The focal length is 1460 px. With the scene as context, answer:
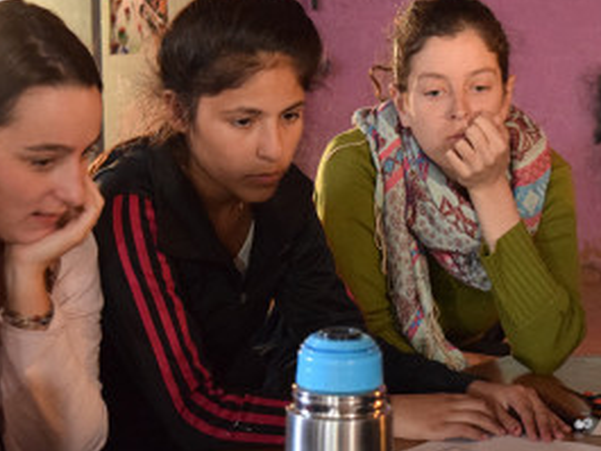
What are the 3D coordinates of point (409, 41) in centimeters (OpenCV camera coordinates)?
(19, -32, 258)

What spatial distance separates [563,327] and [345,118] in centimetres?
355

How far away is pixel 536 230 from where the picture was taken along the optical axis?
254 centimetres

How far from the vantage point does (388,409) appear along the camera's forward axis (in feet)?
3.37

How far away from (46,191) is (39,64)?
0.53 feet

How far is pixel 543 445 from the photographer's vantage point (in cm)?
174

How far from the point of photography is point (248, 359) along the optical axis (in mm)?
2176

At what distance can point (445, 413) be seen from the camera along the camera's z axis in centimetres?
177

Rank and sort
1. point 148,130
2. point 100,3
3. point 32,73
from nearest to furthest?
point 32,73 → point 148,130 → point 100,3

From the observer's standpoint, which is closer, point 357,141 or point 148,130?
point 148,130

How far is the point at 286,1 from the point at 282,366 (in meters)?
0.55

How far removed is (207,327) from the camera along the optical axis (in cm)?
214

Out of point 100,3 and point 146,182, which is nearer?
point 146,182

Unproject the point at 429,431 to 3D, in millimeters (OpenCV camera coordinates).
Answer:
(155, 248, 1746)

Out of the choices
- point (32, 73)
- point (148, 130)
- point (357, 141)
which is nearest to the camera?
point (32, 73)

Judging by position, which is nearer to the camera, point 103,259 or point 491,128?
point 103,259

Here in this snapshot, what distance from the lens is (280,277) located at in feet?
7.29

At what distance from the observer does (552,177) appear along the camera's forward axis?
2.56 m

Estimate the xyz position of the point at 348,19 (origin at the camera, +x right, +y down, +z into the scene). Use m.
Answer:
(0.18, -0.80, 5.68)

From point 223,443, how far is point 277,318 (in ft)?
1.82

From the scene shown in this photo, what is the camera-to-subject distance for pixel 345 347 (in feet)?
3.27

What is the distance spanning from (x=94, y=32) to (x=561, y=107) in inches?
70.7

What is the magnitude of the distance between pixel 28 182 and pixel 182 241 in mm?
271
